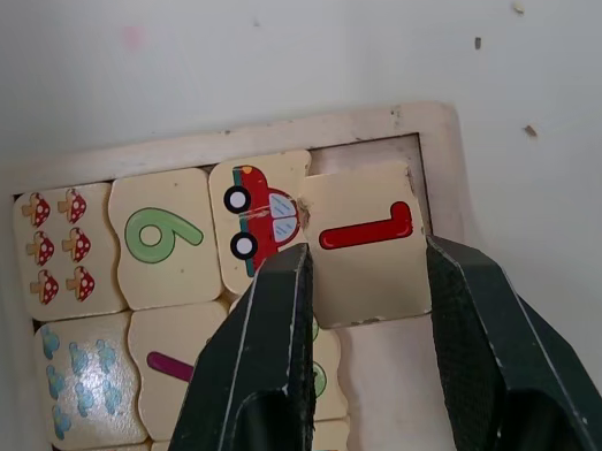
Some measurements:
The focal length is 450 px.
Q: Straight-line distance, the spot at pixel (424, 65) to the spot at pixel (350, 238)? Measure in m. No need to be exact. Just the number.
A: 0.05
Q: Straight-line distance, the spot at pixel (106, 446) to the spot at pixel (347, 20)? Measure in m. No need to be exact. Just the number.
A: 0.13
Q: Straight-line distance, the spot at pixel (176, 90) to the spot at pixel (71, 188)? Measure in m. No need to be exact. Just the number.
A: 0.04
Q: Range to the spot at pixel (347, 20)? Measure in m. No need to be exact. Just the number.
A: 0.12
Q: Please tell me the depth of the spot at pixel (106, 446) as seen from the camera. Measure in m. No need to be exact. Just the number.
A: 0.13
Q: What distance is the spot at pixel (350, 238) from the camera at? Measure in m. No need to be exact. Just the number.
A: 0.10
Q: How far is the spot at pixel (71, 188) from where the picture was taken? Measure in m. No need to be exact. Just the number.
A: 0.13
